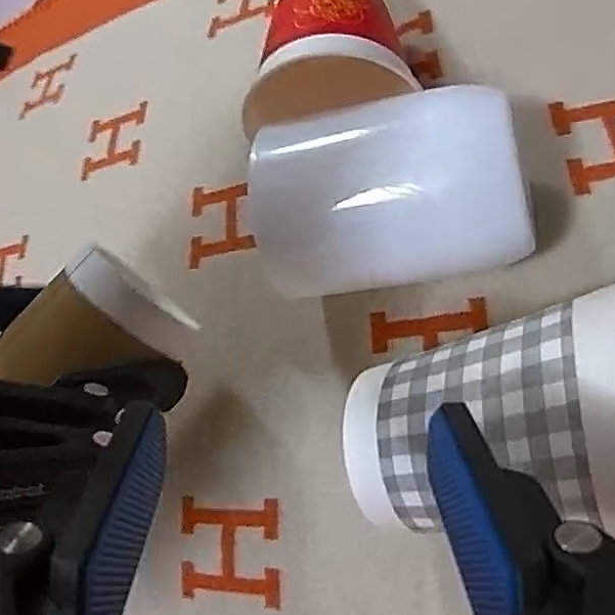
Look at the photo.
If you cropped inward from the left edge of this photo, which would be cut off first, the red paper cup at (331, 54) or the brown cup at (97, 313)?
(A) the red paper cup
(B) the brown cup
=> (B) the brown cup
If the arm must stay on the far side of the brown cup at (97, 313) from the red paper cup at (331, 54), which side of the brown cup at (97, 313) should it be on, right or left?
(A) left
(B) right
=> (A) left
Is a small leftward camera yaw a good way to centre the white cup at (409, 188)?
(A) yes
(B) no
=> (B) no
